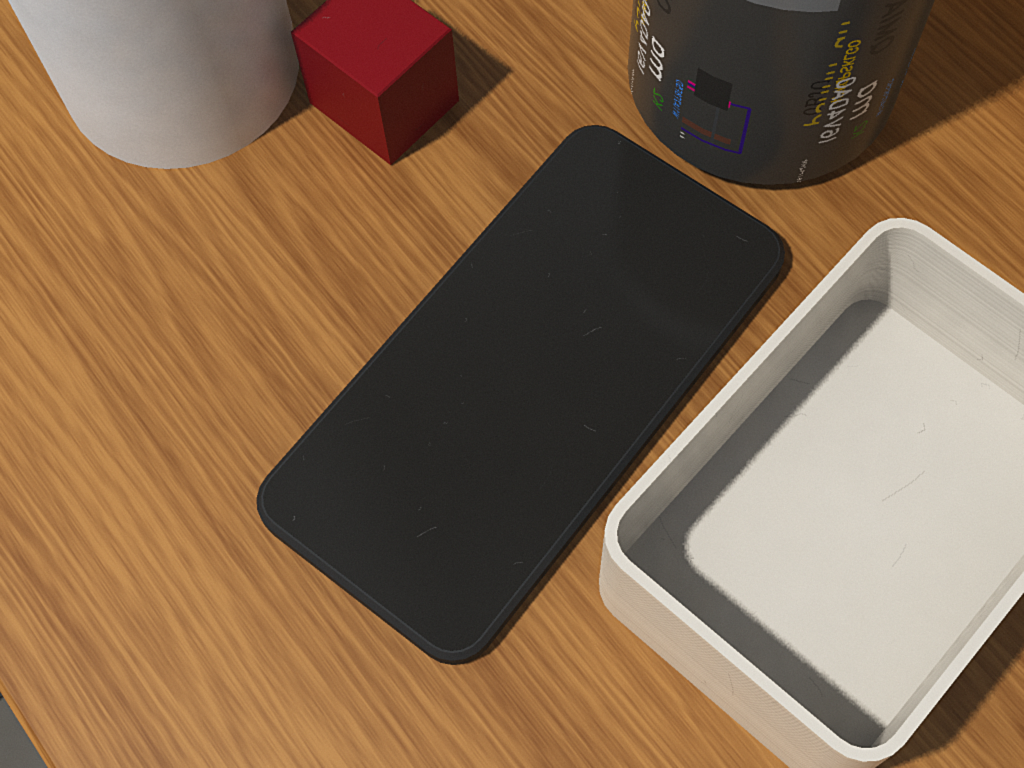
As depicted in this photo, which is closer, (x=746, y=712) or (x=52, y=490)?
(x=746, y=712)

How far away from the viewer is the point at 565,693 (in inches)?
13.60

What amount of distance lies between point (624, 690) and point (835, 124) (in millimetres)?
156

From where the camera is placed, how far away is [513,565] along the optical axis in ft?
1.148

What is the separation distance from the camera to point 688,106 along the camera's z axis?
14.78 inches

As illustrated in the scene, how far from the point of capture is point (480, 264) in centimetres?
38.4

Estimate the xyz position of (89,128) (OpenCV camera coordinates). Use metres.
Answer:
(-0.120, -0.073, 0.402)

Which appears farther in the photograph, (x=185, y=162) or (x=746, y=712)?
(x=185, y=162)

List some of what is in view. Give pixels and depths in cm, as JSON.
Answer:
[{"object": "block", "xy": [378, 70], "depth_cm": 37.9}]

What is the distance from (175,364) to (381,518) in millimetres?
75

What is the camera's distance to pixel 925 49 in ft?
1.372

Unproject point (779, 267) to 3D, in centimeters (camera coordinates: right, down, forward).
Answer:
(7.2, -3.1, 38.3)

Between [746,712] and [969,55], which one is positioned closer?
[746,712]

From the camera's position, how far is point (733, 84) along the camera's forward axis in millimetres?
357

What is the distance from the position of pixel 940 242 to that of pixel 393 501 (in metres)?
0.149

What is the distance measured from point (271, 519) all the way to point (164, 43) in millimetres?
123

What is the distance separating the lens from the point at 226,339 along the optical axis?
0.386 meters

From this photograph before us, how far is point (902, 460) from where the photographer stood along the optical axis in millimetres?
364
